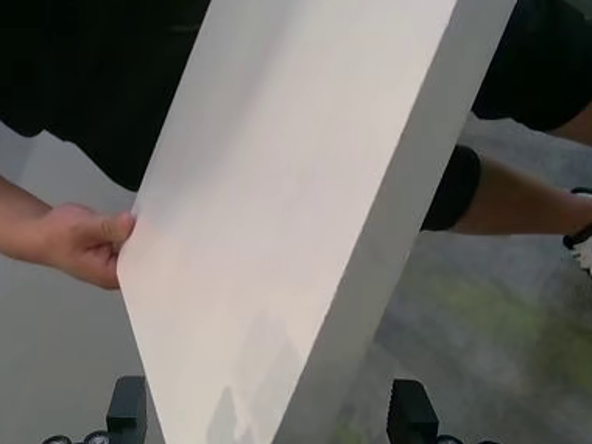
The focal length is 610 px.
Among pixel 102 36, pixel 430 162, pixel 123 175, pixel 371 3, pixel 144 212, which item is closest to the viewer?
pixel 430 162

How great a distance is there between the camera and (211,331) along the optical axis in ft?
0.769

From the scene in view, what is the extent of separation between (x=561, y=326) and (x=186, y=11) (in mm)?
821

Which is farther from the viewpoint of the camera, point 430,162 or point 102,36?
point 102,36

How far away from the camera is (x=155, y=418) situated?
59.87 inches

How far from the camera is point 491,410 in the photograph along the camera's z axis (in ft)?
3.656

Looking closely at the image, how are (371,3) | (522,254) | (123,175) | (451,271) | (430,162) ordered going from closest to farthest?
(430,162)
(371,3)
(123,175)
(522,254)
(451,271)

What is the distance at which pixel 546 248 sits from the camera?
114.6 centimetres

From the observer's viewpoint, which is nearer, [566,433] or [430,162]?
[430,162]

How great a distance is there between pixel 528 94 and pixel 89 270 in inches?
19.96

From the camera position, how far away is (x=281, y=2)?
0.974ft

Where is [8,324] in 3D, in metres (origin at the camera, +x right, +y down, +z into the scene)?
(-0.654, 0.234, 1.322)

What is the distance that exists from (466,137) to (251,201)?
4.205 feet

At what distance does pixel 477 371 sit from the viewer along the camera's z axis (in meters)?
1.175

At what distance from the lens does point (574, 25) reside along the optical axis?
681 mm

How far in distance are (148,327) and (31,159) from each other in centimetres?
109.9

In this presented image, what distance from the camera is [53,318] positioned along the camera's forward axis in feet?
4.469

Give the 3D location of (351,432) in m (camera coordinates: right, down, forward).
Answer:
(0.127, 0.490, 1.426)

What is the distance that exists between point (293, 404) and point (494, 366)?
1.063 m

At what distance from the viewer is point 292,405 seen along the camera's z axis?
16.5 cm

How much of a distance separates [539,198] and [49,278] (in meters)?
1.016

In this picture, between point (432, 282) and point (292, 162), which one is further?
point (432, 282)

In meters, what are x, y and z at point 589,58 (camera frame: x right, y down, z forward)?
(0.317, -0.177, 0.704)
